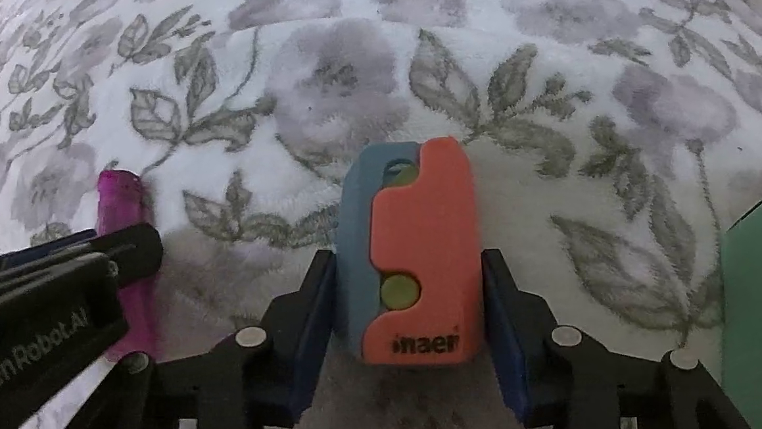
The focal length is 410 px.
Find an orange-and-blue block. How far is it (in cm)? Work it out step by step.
Location: (413, 257)
Opposite edges: (335, 253), (482, 250)
Size in the image = sqrt((482 - 335)^2 + (253 - 250)^2) = 147 px
Real size: about 4.1 cm
Distance from the camera = focal length * real size / size in the image = 410 * 4.1 / 147 = 11.4 cm
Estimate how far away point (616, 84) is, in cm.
16.0
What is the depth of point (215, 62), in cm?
18.2
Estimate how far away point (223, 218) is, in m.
0.136
